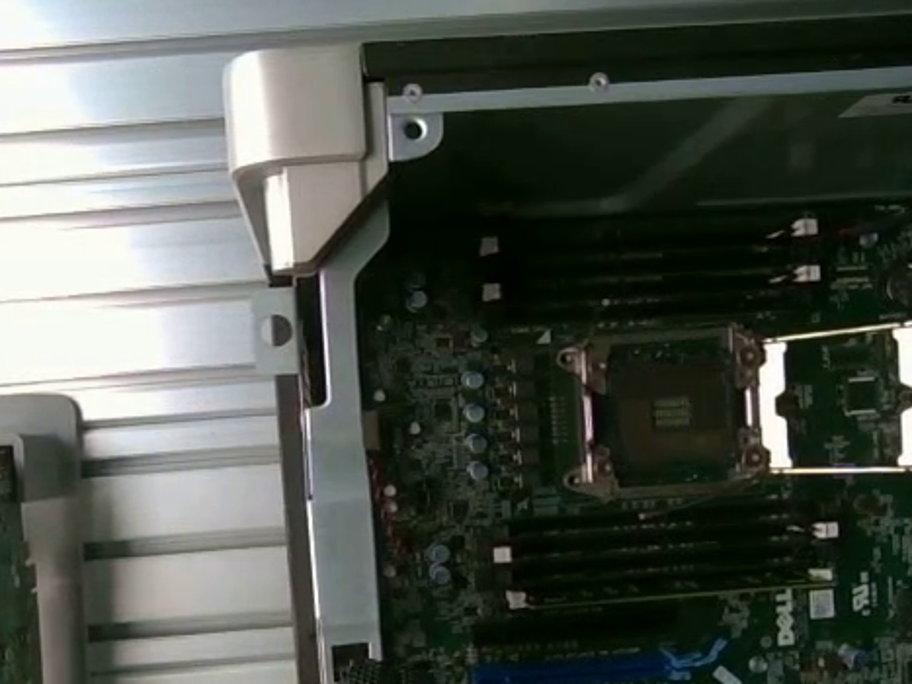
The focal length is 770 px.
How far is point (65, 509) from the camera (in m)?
0.366
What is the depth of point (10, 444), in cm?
32.6
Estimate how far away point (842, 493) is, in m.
0.357
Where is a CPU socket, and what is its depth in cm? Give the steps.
Pixel: (668, 399)
Opposite edges: (581, 418), (756, 408)
Apparent span = √((756 - 581)² + (418 - 408)²) = 175 px
Actual span ≈ 8.2 cm
Distance = focal length × actual span / apparent span = 770 × 8.2 / 175 = 36.1 cm
